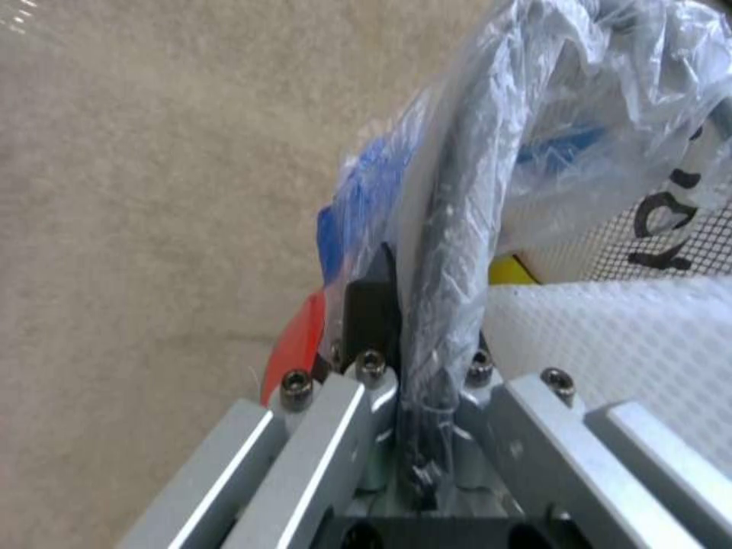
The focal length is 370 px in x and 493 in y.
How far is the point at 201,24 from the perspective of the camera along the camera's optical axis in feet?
1.491

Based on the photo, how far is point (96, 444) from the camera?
0.984ft

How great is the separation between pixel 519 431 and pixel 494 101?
0.200 ft

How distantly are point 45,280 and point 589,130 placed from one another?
39.8 centimetres

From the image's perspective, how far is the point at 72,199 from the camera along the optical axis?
340mm

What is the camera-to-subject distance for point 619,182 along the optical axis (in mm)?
132

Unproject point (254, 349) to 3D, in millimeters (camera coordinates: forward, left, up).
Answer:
(377, 112, -59)

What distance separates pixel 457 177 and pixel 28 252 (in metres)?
0.380

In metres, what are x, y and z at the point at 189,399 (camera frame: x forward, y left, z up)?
(0.339, 0.160, -0.087)

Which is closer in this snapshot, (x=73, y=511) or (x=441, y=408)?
(x=441, y=408)

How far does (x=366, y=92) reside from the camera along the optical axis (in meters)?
0.550

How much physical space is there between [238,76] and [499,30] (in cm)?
42.7

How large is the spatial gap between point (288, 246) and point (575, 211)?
329mm

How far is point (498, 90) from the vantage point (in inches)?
3.80

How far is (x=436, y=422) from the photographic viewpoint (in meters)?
0.095

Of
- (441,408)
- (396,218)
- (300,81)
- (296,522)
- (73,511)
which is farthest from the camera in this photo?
(300,81)

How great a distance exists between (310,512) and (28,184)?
1.313 feet

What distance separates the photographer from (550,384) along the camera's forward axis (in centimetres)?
9.0

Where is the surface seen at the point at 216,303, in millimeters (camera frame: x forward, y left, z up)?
(372, 148, -24)

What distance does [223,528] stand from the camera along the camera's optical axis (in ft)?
0.227

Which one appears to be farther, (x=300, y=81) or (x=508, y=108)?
(x=300, y=81)

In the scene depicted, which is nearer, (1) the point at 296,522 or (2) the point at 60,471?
(1) the point at 296,522

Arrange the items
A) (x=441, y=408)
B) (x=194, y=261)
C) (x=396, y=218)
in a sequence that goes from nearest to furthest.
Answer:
(x=441, y=408), (x=396, y=218), (x=194, y=261)
